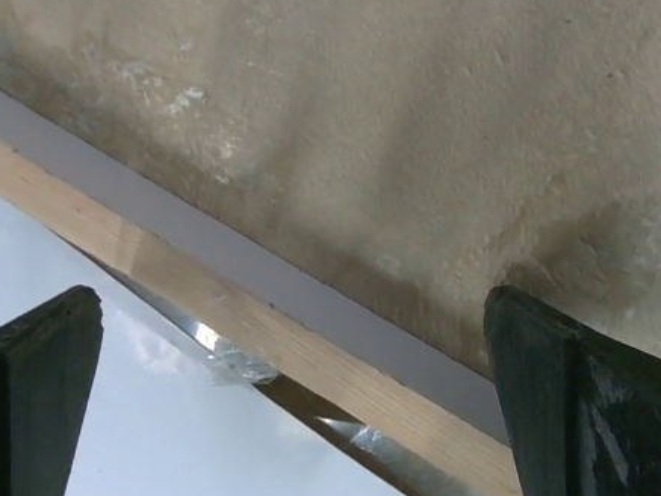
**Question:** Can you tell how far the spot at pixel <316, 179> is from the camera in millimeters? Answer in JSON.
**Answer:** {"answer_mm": 155}

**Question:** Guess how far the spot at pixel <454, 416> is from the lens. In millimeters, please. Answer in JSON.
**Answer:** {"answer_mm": 148}

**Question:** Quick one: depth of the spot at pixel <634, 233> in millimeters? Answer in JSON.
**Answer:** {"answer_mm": 140}

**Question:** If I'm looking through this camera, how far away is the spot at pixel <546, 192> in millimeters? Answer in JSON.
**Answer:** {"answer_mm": 142}

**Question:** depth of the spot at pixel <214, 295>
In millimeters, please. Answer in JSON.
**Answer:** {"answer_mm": 154}

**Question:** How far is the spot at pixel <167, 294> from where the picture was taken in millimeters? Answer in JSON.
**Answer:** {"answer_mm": 158}

